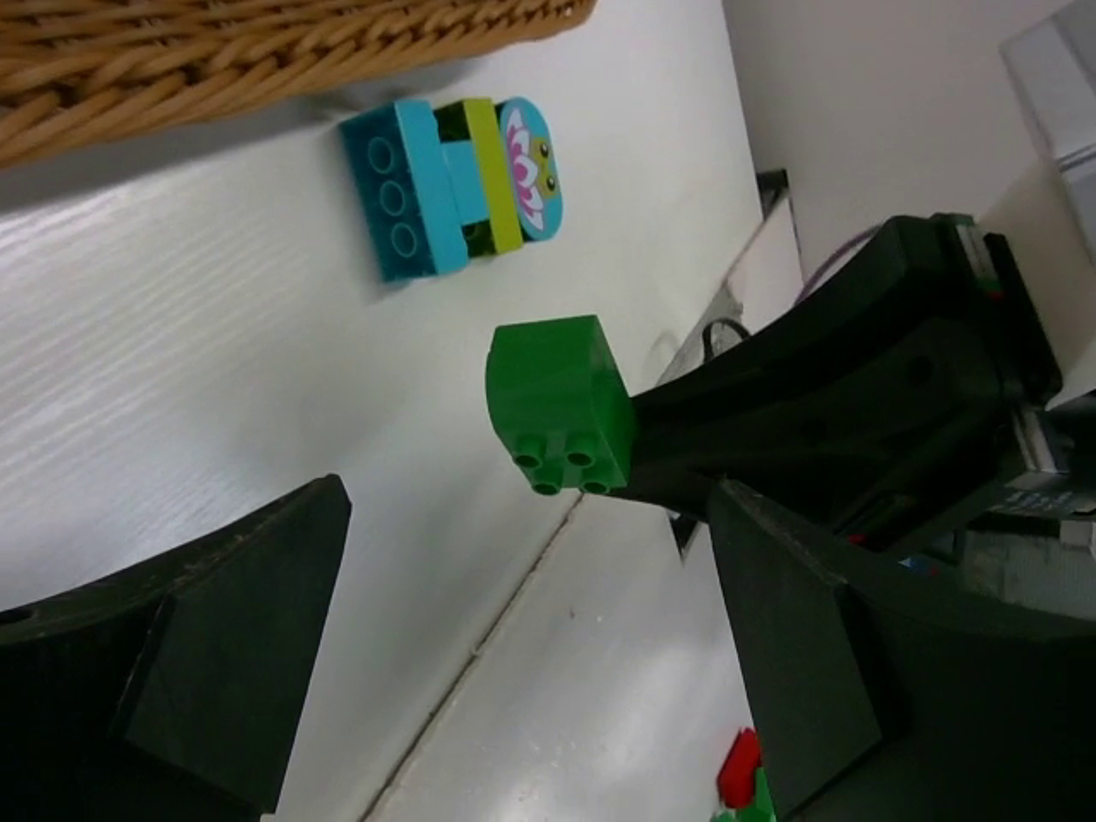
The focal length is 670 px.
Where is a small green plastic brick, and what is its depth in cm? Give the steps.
Location: (560, 411)
Edge pixels: (550, 320), (570, 487)
Span in the image = √((570 − 550)² + (487 − 320)²) = 168 px
Physical span ≈ 5.0 cm
Depth = focal length × physical span / span in the image = 670 × 5.0 / 168 = 19.9 cm
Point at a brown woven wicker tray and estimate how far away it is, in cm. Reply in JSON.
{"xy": [93, 69], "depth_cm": 13.7}
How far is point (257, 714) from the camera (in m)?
0.106
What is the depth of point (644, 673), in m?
0.451
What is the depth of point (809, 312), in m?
0.195
